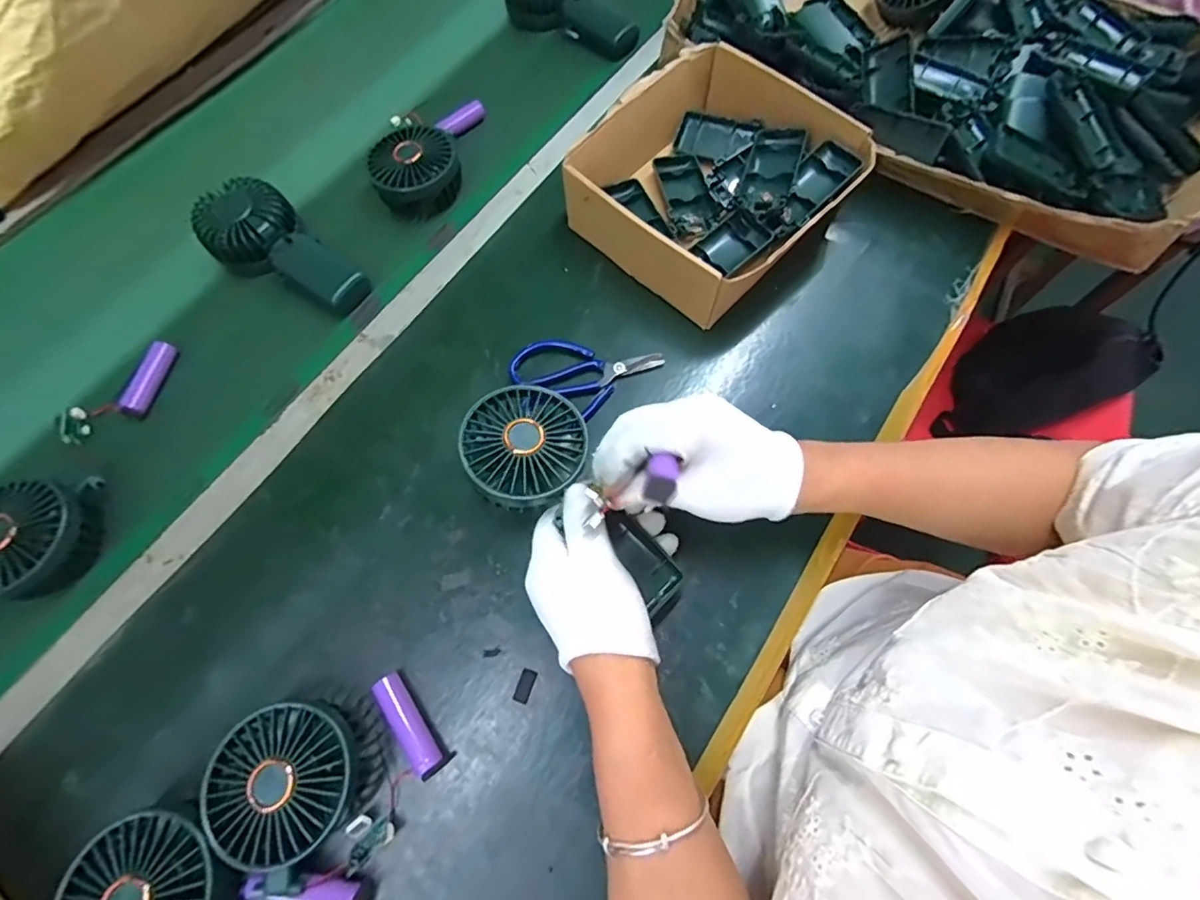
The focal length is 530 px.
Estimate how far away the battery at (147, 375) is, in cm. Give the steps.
Edge pixels: (169, 343), (127, 416)
True span ~ 7.5 cm
Span in the image = sqrt((169 - 127)**2 + (416 - 343)**2) = 84 px
Distance from the camera = focal length * true span / span in the image = 530 * 7.5 / 84 = 47.3 cm
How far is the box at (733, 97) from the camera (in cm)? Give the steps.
Edge pixels: (799, 84), (620, 267)
True span ~ 23.3 cm
Span in the image = sqrt((799 - 620)**2 + (267 - 84)**2) = 256 px
Distance from the camera = focal length * true span / span in the image = 530 * 23.3 / 256 = 48.2 cm
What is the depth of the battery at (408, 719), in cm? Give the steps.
Edge pixels: (380, 679), (435, 772)
True span ~ 7.3 cm
Span in the image = sqrt((435 - 380)**2 + (772 - 679)**2) = 108 px
Distance from the camera = focal length * true span / span in the image = 530 * 7.3 / 108 = 35.8 cm
